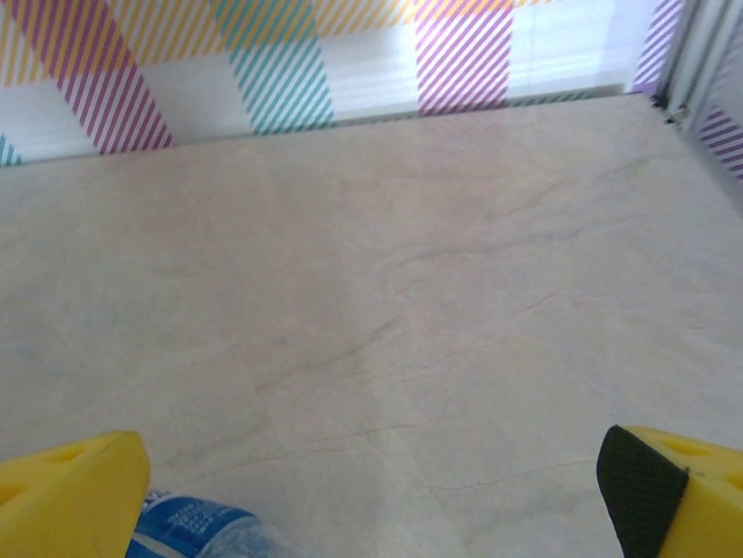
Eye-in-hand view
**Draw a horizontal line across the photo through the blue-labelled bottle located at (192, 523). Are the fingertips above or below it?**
above

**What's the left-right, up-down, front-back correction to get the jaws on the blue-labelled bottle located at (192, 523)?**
0.067 metres to the left / 0.085 metres down / 0.044 metres forward

